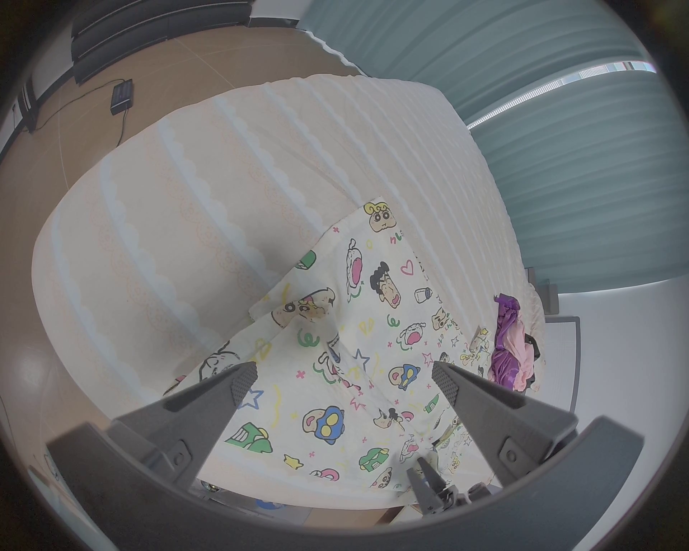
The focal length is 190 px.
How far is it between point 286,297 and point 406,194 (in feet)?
0.859

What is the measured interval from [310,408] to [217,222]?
0.615 feet

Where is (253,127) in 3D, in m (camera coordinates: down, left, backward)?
(-0.174, 0.106, -0.170)

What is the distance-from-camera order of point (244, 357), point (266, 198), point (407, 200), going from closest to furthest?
point (244, 357), point (266, 198), point (407, 200)

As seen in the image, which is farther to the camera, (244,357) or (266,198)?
(266,198)

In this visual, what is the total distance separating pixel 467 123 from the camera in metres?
0.875

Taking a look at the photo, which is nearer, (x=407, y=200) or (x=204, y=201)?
(x=204, y=201)

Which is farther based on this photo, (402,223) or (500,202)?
(500,202)

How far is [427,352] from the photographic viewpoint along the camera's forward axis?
27.0 cm

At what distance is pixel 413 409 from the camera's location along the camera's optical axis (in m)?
0.240

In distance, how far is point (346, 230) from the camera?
0.702 ft

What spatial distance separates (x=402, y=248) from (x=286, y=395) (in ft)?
0.745

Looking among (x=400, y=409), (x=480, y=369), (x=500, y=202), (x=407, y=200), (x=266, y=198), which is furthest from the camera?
(x=500, y=202)

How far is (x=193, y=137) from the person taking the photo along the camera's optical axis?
0.133m

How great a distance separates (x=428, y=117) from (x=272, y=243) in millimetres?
647

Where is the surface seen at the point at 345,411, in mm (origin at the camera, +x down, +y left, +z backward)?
(140, -2, -165)

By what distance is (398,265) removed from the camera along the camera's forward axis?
0.842ft

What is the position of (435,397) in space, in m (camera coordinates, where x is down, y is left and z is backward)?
(0.224, -0.169, -0.282)

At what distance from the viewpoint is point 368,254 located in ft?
0.758

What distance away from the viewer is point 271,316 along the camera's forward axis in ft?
0.478

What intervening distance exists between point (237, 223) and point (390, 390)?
0.865 feet

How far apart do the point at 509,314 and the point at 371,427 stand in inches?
23.97

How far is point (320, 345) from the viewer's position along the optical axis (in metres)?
0.162
